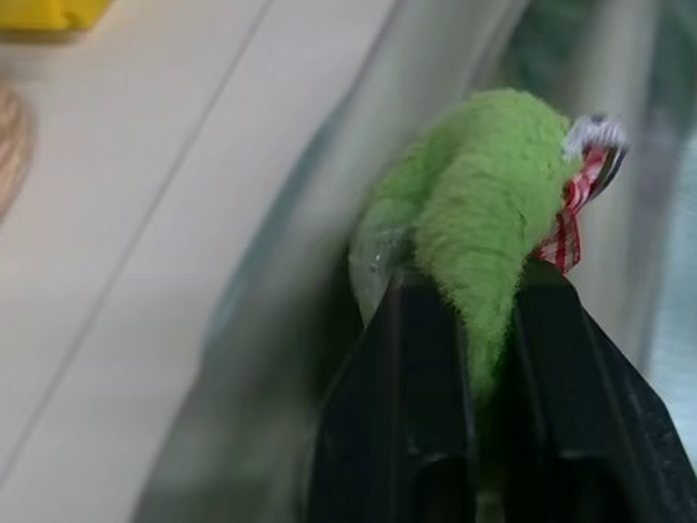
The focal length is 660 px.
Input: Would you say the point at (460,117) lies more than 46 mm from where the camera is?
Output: yes
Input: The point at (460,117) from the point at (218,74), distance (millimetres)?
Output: 305 mm
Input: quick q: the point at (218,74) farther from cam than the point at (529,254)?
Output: yes
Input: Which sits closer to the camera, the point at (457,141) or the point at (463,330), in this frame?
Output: the point at (463,330)
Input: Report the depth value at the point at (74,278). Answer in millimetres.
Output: 333 mm
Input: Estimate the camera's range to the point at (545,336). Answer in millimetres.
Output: 65 mm
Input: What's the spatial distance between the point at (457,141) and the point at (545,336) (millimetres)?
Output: 38 mm
